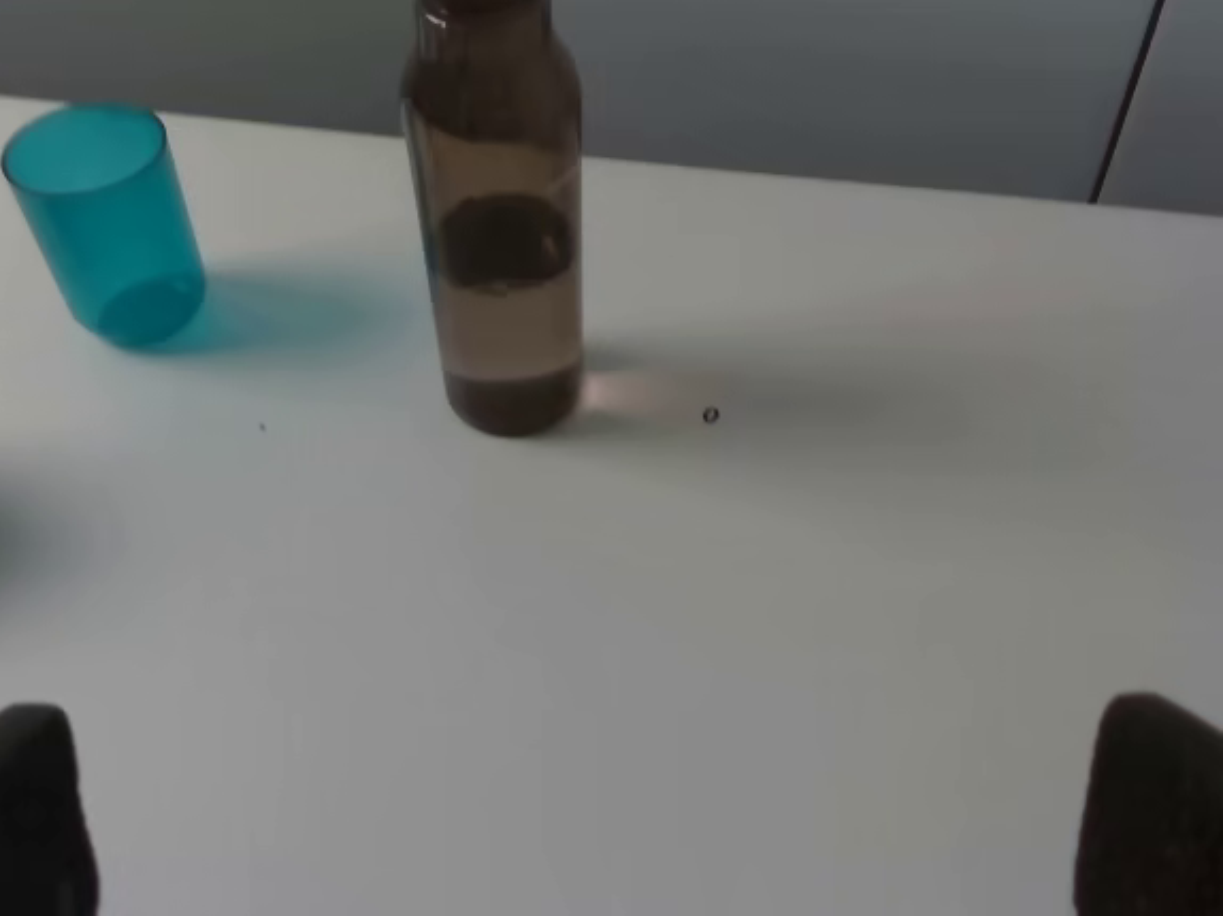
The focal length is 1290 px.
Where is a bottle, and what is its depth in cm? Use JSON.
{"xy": [495, 214], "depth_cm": 43.4}
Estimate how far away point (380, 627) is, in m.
0.475
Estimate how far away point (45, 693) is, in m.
0.461
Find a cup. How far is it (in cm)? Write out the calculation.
Position in the image: (105, 222)
Endpoints: (63, 107), (173, 336)
Size in the image = sqrt((173 - 63)^2 + (336 - 107)^2) = 254 px
True size ≈ 10.4 cm
Depth = focal length * true size / size in the image = 1290 * 10.4 / 254 = 52.8 cm
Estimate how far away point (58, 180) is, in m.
0.548
